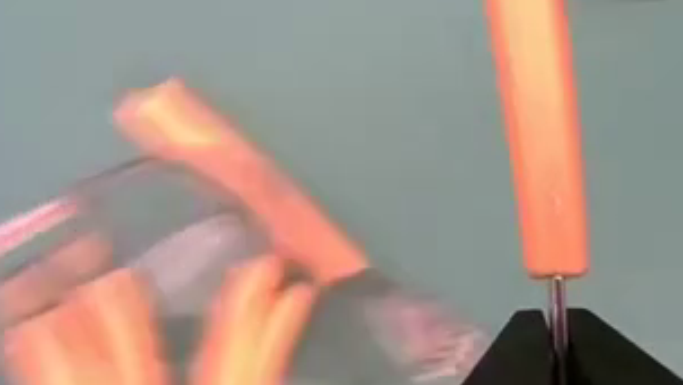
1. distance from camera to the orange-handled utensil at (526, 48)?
9.0 centimeters
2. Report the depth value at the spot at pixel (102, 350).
29.8 centimeters
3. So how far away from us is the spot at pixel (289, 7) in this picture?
32.9 centimeters
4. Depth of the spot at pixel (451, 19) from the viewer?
33.2 centimeters
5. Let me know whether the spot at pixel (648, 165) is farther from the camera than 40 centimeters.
No
